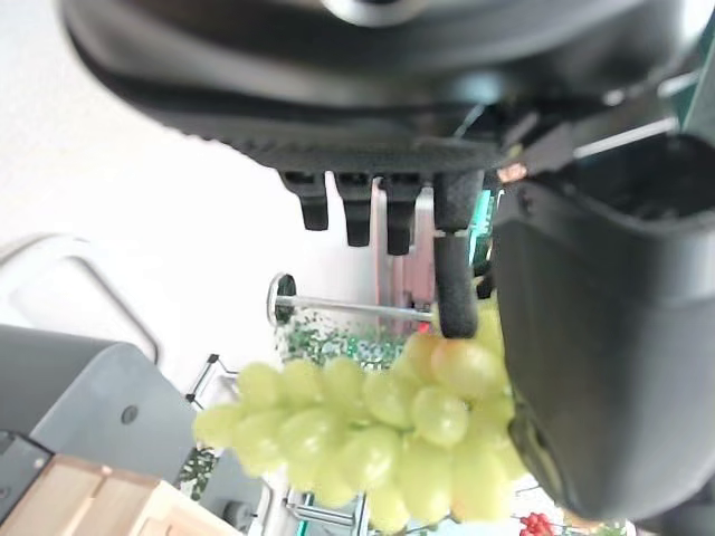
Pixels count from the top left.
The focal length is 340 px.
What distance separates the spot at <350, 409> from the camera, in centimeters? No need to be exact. 13
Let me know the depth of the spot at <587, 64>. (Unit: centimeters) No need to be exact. 4
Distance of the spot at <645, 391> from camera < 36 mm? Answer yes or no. No
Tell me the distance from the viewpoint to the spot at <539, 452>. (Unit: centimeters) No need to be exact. 9
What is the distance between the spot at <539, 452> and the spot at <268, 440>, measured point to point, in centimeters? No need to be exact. 9
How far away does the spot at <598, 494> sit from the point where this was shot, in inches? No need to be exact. 3
